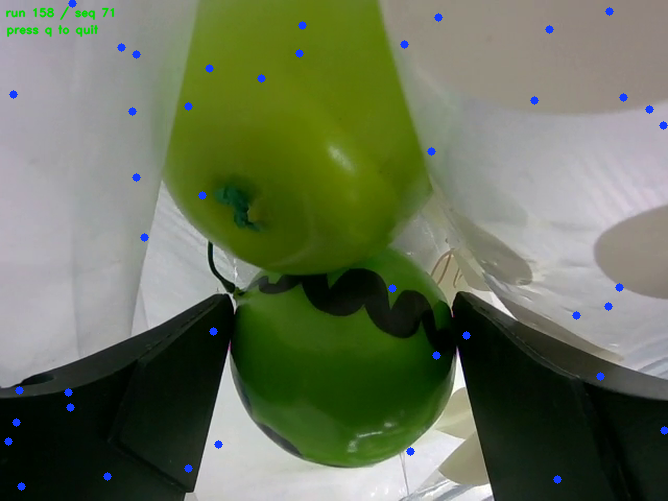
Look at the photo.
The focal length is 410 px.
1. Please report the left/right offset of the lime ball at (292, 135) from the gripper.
1.2 cm to the left
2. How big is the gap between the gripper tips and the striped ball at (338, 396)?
Approximately 3.9 cm
